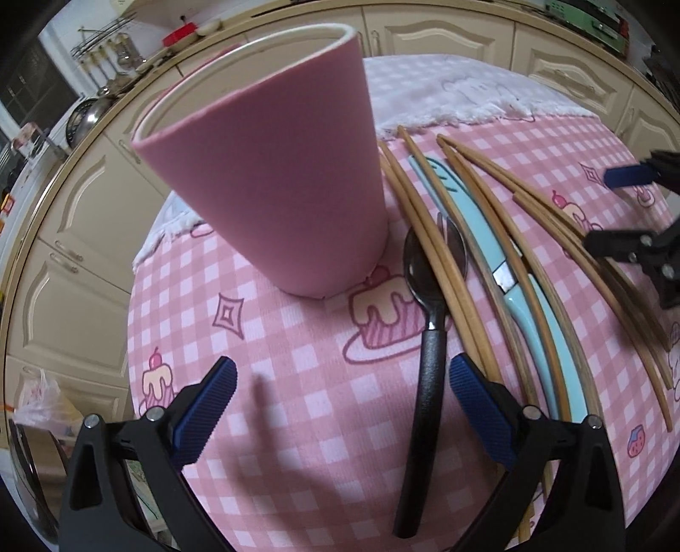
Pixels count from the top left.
(1) Can you estimate how far the pink checked tablecloth seen at (297, 407) is from the light blue knife seen at (510, 289), in mm? Leave out the unit.
Solution: 123
(2) Along the viewing direction, how far away is point (504, 378), in mm? Leave out the unit.
Solution: 102
(3) Give the depth of the light blue knife seen at (510, 289) relative to the camera. (Unit: mm) Leave out the unit.
Solution: 114
(4) Point (305, 460) to point (308, 189), how far, in mm? Leave out the unit.
Solution: 118
(5) Give me the range from the camera to the pink cup seen at (276, 178). (Unit: mm) Leave out the unit.
Solution: 64
(6) Please estimate how far the pink cup seen at (276, 178) lies from the black-handled spoon seen at (427, 361). (Unit: mm) Leave out the unit.
Solution: 96
